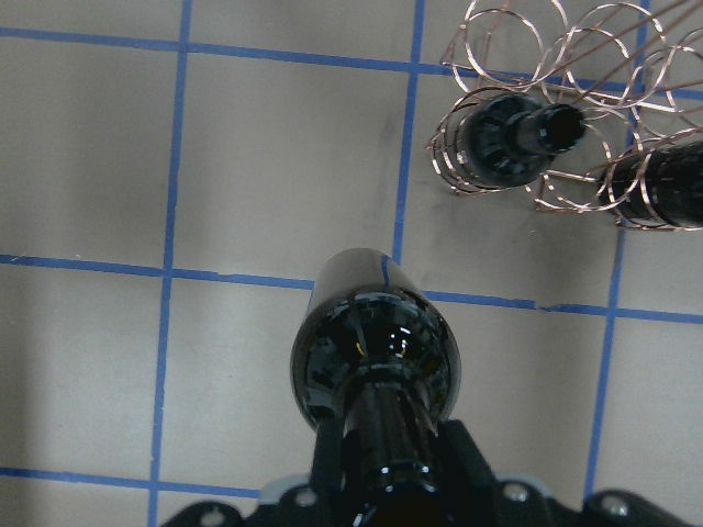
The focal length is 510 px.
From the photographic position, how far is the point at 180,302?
54.8cm

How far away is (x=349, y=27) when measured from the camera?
0.527 metres

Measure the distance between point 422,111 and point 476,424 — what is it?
344 mm

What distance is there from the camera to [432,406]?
7.75 inches

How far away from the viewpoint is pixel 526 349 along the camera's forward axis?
0.553m

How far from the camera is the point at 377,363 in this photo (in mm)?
186

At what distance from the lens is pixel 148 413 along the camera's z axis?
55.7 cm

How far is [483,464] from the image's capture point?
0.410 ft

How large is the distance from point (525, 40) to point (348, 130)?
207mm

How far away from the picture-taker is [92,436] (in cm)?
55.9

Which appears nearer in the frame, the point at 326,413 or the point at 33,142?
the point at 326,413

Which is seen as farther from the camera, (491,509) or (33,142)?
(33,142)

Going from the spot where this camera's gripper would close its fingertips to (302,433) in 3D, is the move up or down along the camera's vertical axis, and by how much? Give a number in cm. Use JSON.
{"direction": "down", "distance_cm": 13.1}

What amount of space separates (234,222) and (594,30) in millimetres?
427

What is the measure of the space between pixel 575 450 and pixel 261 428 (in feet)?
1.138

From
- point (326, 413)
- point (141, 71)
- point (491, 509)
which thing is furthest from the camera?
point (141, 71)

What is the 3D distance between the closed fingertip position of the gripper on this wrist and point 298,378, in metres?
0.063

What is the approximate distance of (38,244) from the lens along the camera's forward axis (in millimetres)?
543

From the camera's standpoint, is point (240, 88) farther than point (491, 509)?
Yes

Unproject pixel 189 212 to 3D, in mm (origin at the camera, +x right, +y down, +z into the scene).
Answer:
(-180, -51, 541)

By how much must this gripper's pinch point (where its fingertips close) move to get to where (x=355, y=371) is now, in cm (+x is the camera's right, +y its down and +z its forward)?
(-1.2, -1.9, 2.8)

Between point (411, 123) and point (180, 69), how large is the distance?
24.8 centimetres

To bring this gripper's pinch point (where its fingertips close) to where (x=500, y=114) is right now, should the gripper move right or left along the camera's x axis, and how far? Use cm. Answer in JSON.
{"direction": "right", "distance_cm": 9.1}

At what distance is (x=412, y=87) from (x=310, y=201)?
16.1cm

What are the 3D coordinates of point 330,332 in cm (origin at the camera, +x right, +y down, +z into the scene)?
(-1.1, 2.9, 20.4)

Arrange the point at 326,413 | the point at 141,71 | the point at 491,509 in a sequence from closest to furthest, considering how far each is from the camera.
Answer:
the point at 491,509 → the point at 326,413 → the point at 141,71

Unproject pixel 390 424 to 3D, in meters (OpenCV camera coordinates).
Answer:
(0.009, 0.046, 0.143)
